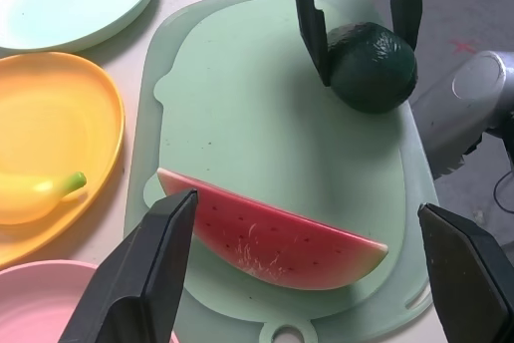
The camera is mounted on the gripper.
- So how far away from us is the watermelon at [287, 249] in this picture in centimeters? Digits only.
= 18.4
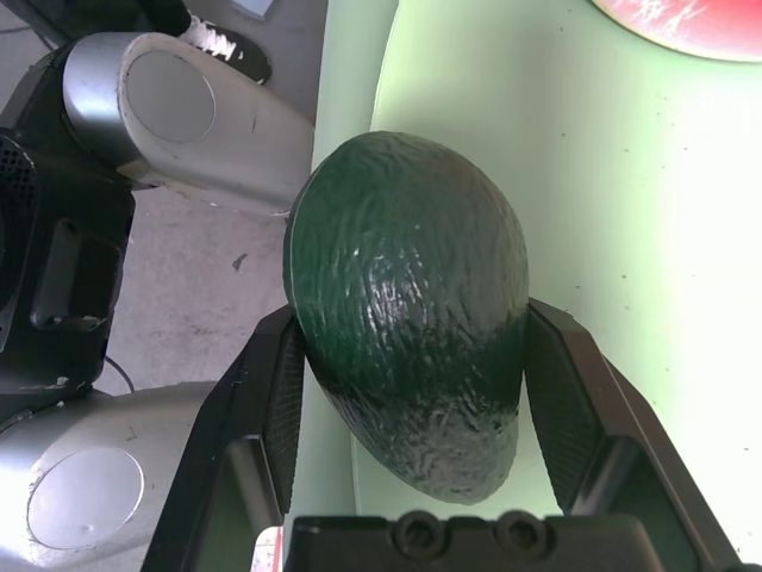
- So how far away from us is the avocado at [406, 273] in this picture in centimeters? Digits only.
= 9.1
